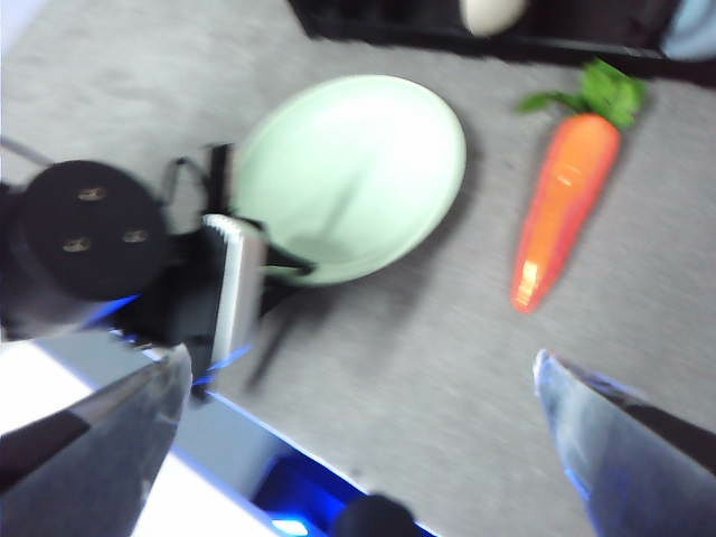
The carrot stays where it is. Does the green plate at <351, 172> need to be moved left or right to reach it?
Right

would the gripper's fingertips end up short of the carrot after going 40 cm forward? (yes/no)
No

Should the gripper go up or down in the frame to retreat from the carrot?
Down

